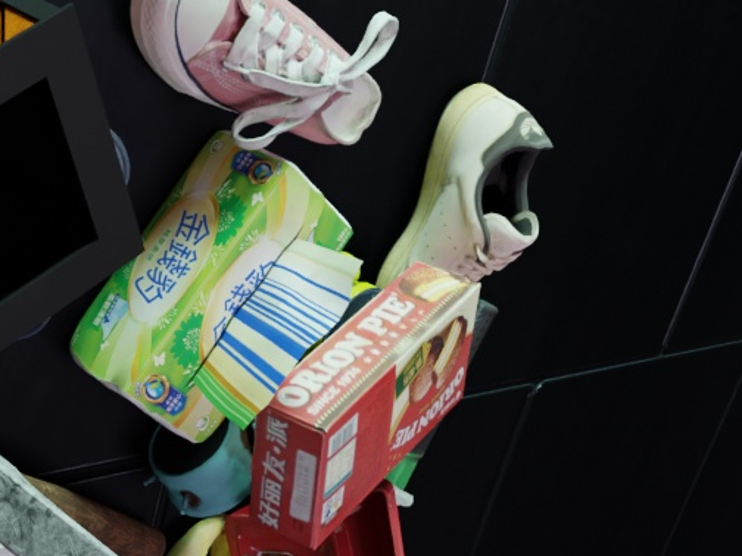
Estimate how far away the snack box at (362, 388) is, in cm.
101.6
